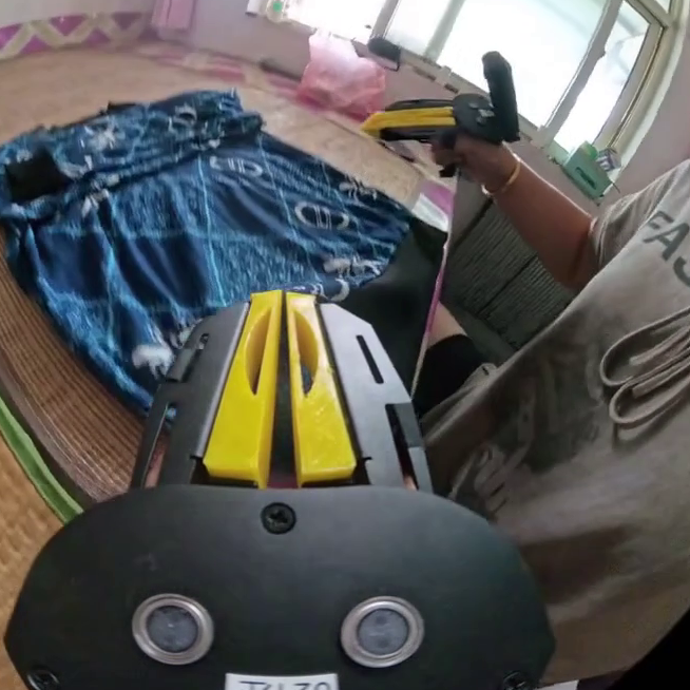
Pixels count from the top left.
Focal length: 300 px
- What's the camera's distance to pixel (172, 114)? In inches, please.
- 16.1 in.
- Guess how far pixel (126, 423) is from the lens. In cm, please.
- Depth: 19.8 cm.
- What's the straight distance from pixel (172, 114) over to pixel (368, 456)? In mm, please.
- 688 mm or so.
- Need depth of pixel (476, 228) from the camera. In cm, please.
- Pixel (476, 228) sits about 143.0 cm away.
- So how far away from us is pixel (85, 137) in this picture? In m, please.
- It's 0.279 m away.
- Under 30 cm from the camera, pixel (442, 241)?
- No.
